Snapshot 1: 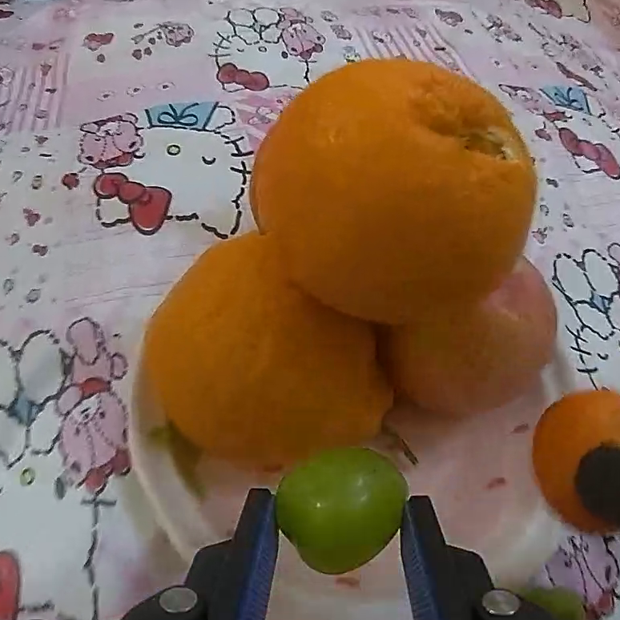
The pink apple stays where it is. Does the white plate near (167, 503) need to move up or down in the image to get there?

up

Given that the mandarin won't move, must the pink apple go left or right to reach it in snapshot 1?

right

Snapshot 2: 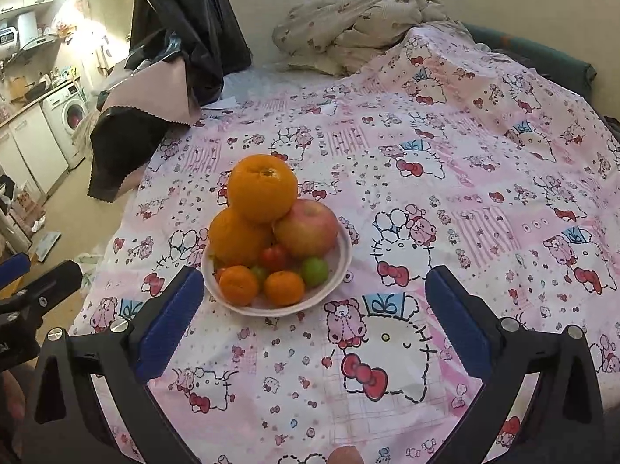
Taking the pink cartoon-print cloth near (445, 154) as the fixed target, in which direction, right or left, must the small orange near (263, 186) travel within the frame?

right

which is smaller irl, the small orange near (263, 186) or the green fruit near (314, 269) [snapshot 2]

green fruit

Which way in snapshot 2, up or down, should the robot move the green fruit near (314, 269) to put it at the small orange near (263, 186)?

up

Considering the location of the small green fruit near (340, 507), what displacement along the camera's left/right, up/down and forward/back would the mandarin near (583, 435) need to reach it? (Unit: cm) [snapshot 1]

left: 6.7, down: 1.4, back: 1.3

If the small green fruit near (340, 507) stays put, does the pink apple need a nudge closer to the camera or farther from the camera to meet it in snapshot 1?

closer

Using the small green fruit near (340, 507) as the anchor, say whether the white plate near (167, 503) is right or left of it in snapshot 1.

left

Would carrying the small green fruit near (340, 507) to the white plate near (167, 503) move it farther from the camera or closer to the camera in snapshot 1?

farther

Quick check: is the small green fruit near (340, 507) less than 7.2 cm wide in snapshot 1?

Yes.

